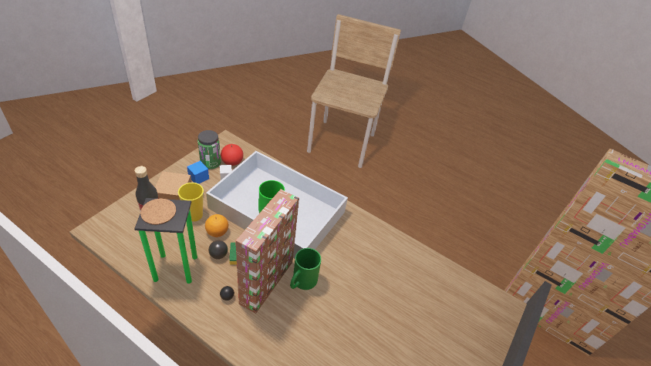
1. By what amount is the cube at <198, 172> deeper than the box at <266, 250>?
0.43 metres
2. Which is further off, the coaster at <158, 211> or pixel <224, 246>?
pixel <224, 246>
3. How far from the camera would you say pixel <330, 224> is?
1.43 metres
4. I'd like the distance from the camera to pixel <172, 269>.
1.30 metres
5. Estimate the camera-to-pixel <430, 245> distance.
2.68 metres
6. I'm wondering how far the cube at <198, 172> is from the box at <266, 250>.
0.55 metres
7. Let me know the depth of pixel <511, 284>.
2.32 metres
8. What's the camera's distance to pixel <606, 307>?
2.05 metres
